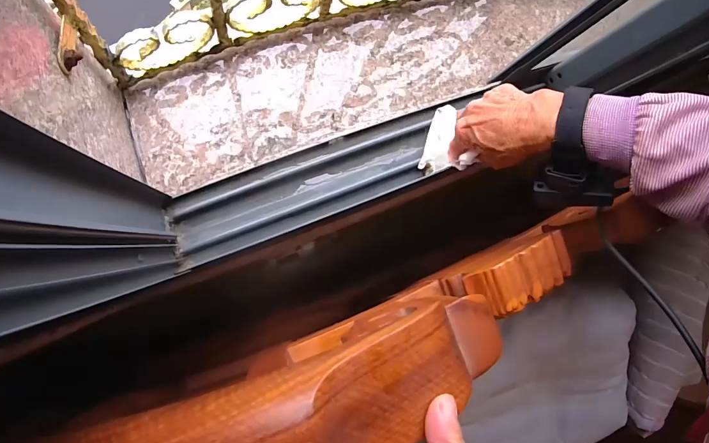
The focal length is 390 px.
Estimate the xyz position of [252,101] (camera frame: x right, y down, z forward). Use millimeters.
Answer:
(-112, -134, 413)

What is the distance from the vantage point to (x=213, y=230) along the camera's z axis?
371 millimetres

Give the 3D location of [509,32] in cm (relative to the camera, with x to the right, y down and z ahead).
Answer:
(23.6, -27.1, 49.6)

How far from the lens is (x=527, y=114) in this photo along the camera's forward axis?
0.28 m

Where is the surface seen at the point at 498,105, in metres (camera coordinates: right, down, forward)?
(0.126, -0.098, 0.312)

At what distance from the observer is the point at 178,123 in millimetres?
394

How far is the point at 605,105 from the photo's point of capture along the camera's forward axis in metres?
0.23

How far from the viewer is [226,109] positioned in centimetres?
40.7

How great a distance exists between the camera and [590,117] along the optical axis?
0.24 meters

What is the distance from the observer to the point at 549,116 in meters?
0.26

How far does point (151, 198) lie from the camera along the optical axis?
0.34 m

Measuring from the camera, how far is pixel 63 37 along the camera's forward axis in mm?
211
